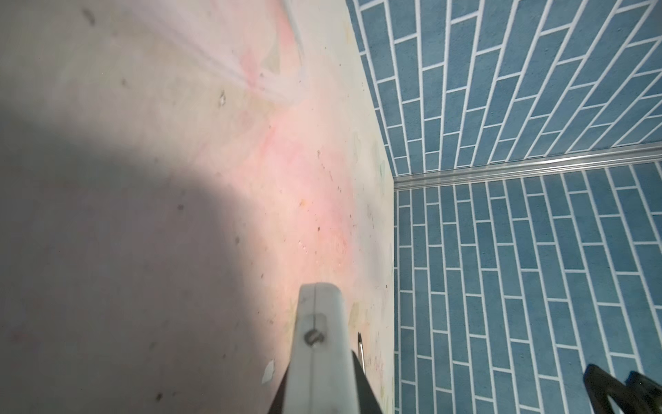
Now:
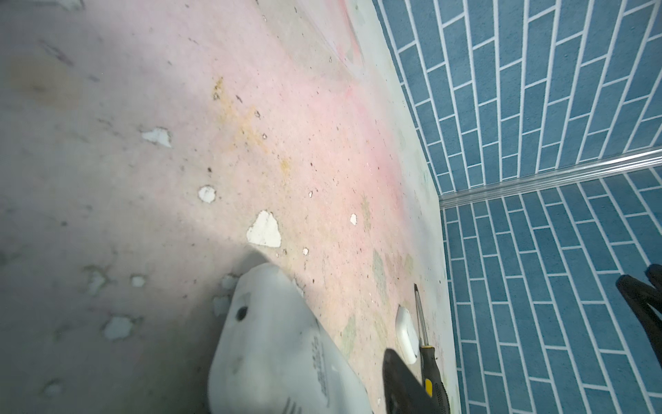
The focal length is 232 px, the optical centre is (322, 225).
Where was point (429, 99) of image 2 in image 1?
[394, 78]
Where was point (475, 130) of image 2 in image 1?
[438, 118]
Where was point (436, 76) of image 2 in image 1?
[405, 51]
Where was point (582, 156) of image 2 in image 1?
[531, 153]
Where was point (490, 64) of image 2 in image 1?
[466, 46]
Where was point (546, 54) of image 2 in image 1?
[527, 44]
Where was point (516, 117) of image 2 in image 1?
[481, 109]
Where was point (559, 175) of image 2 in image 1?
[507, 168]
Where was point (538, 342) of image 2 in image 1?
[464, 331]
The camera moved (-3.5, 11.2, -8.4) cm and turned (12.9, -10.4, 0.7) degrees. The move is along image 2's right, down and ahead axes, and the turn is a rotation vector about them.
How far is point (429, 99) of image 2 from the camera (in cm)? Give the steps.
Same point in image 1: (394, 78)
Lens distortion: small, but non-square pixels can throw off triangulation
Estimated depth ~ 54.5 cm
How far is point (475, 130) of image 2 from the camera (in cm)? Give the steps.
Same point in image 1: (438, 118)
Lens distortion: small, but non-square pixels can throw off triangulation
Estimated depth ~ 58.8 cm
